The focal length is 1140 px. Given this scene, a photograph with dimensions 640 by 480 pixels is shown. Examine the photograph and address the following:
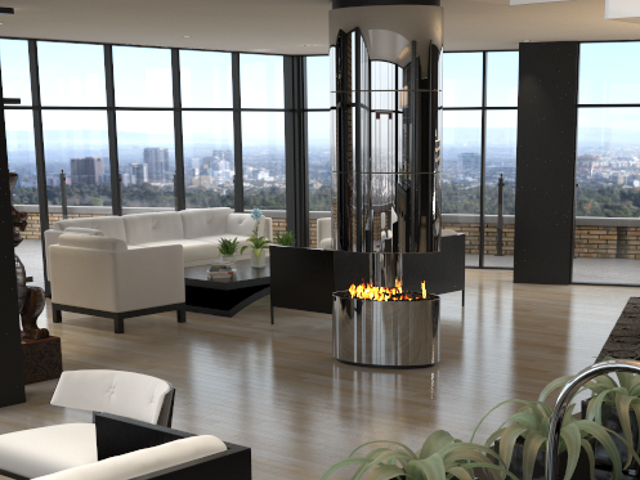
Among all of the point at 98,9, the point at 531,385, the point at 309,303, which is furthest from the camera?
the point at 309,303

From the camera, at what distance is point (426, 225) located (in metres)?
8.57

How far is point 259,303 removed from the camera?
39.7 ft

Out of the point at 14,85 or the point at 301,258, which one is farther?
the point at 14,85

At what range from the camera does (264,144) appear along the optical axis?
49.7ft

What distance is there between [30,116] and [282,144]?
3.88 metres

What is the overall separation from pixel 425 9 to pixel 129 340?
12.7 ft

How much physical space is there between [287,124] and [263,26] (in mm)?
4467

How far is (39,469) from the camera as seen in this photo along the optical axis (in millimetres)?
4950

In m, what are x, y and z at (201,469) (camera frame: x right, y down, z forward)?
(-0.39, 0.76, 3.72)

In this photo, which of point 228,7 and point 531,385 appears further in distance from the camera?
point 228,7

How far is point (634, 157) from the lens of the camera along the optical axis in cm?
1293

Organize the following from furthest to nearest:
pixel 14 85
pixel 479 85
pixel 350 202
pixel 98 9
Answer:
pixel 479 85, pixel 14 85, pixel 98 9, pixel 350 202

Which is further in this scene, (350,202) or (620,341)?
(620,341)

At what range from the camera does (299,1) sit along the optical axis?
8.85m

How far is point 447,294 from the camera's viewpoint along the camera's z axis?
41.3 ft

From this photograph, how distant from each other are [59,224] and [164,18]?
317cm

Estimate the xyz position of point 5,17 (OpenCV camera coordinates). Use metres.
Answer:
(-2.65, -1.85, 10.06)

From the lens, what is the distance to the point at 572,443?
2.13 m

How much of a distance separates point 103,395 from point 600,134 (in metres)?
8.84

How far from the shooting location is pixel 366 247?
340 inches

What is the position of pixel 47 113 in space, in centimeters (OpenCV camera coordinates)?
(-293, -133, 1264)

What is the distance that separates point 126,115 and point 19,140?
4.82 feet
